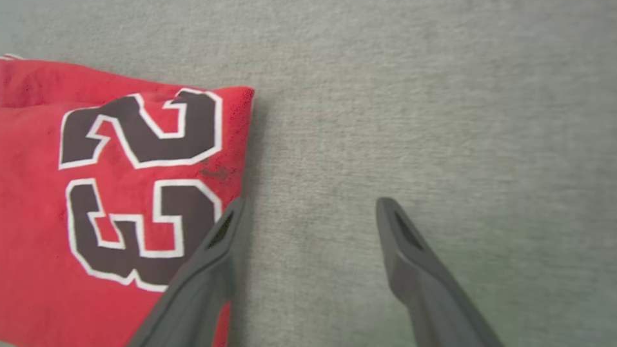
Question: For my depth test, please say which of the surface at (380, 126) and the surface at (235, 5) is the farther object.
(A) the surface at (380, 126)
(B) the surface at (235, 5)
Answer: B

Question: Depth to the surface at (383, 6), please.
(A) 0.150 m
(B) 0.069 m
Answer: A

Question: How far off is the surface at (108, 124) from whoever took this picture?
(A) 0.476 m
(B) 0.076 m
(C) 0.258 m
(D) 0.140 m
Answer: D

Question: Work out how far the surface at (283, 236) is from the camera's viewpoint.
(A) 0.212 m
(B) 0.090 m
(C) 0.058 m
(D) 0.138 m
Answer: D

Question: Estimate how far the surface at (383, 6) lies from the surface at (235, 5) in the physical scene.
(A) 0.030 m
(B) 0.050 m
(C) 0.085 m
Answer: C

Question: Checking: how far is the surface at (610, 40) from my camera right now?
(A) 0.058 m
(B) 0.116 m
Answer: B

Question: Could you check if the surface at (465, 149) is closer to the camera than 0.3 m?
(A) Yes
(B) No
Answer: A

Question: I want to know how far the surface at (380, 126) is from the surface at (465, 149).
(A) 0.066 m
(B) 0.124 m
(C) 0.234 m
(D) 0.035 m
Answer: D

